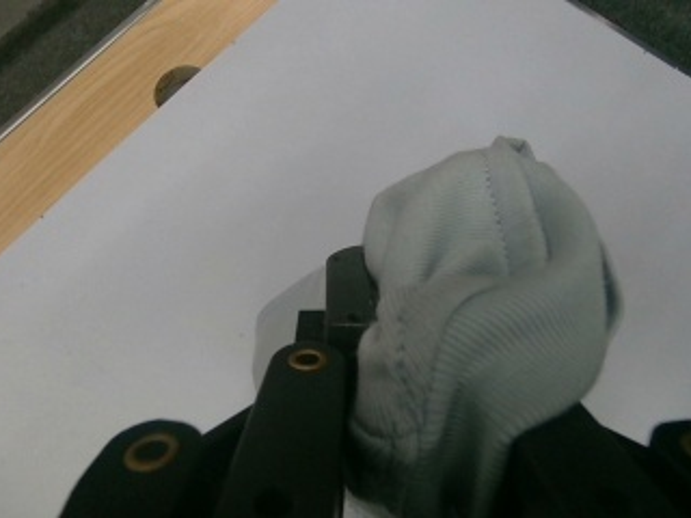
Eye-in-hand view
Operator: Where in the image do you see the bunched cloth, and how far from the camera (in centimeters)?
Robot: 491,314, 6.8 cm
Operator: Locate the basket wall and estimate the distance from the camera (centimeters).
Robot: This photo doesn't show any basket wall.
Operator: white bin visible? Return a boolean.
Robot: False
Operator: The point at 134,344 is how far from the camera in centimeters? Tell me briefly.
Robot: About 30.7 cm from the camera.
